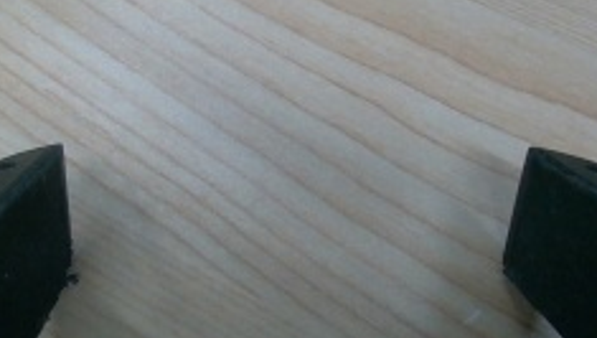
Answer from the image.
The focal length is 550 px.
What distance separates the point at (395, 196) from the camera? Approx. 11.1 cm
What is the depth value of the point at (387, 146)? Approx. 11.6 cm
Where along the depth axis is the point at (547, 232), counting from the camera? Approx. 8.6 cm
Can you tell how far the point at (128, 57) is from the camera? Approx. 12.0 cm
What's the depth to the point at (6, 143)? Approx. 10.8 cm
